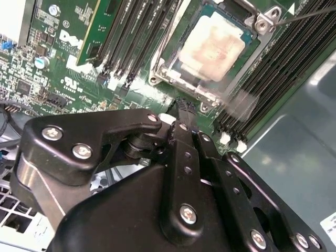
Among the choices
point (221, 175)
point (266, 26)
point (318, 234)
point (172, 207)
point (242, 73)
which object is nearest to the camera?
point (172, 207)

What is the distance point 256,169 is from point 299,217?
108 millimetres

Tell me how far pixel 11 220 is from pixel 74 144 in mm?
181

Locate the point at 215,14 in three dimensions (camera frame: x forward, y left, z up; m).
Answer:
(0.155, -0.036, 0.082)

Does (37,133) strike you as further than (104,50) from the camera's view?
No

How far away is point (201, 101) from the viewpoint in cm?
19.1

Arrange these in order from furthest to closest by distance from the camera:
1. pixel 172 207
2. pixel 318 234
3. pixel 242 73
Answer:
pixel 242 73 → pixel 318 234 → pixel 172 207

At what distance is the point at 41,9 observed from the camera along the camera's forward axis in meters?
0.159

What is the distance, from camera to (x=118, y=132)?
0.300ft

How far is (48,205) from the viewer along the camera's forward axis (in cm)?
6.4

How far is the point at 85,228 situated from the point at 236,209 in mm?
51

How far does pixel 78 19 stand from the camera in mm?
162

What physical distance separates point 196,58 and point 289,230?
132 millimetres

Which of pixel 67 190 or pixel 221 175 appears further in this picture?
pixel 221 175

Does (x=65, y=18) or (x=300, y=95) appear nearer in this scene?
(x=65, y=18)

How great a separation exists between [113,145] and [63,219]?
4.3 cm

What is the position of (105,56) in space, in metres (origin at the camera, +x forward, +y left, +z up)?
(0.172, 0.051, 0.057)

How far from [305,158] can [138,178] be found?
0.460 ft

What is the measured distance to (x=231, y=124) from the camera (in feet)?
0.672

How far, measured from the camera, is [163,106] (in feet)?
0.659

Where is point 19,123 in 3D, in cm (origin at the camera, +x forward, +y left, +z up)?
(22.1, 15.8, 0.2)

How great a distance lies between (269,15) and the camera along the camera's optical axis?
158mm

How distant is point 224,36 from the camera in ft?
0.527
